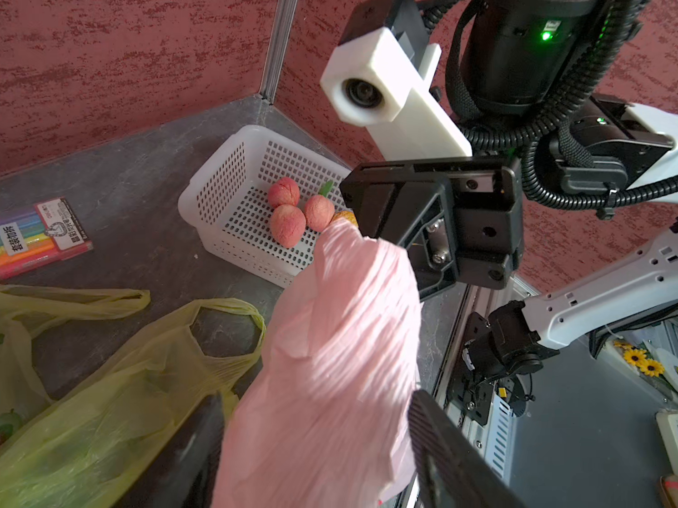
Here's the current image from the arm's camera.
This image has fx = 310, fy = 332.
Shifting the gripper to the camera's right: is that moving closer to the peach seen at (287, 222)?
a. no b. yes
a. no

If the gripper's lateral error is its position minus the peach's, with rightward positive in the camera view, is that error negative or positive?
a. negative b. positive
b. positive

